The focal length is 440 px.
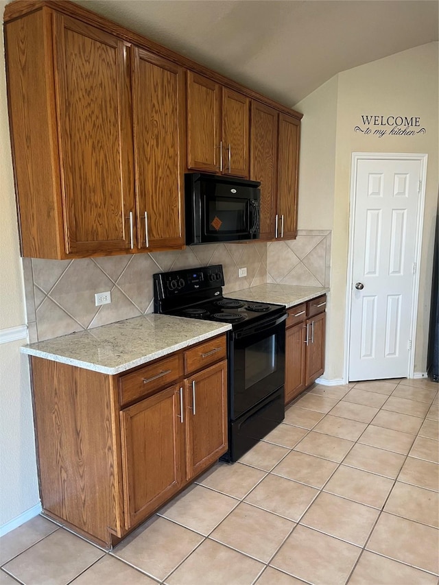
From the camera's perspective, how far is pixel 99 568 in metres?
1.91

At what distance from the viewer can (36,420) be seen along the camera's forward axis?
2.18 m

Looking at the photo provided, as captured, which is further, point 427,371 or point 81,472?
point 427,371

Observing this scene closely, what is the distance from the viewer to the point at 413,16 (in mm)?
2959

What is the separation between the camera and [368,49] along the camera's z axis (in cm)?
332

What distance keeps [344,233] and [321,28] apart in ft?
5.29

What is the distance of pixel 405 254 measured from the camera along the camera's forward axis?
154 inches

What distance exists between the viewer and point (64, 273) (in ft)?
7.47

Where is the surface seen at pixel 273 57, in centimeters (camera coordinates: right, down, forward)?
(37, -163, 303)

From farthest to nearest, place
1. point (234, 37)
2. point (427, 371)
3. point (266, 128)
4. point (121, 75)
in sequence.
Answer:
point (427, 371) > point (266, 128) > point (234, 37) > point (121, 75)

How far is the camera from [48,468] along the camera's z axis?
219 cm

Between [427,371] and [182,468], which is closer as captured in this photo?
[182,468]

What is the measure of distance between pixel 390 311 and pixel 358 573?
8.29ft

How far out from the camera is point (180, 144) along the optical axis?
8.25ft

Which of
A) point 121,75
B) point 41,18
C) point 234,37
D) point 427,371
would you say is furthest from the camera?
point 427,371

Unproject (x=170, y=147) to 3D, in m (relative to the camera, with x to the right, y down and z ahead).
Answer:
(-0.27, -0.80, 2.44)

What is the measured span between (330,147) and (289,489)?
2.71 metres

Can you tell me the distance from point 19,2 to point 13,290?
123 cm

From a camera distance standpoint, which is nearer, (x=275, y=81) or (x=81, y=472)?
(x=81, y=472)

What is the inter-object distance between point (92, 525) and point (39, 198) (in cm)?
152

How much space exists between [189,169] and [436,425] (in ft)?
8.32

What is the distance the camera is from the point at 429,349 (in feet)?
13.7

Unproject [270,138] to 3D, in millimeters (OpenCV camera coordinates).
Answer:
(400, -1208, 3430)
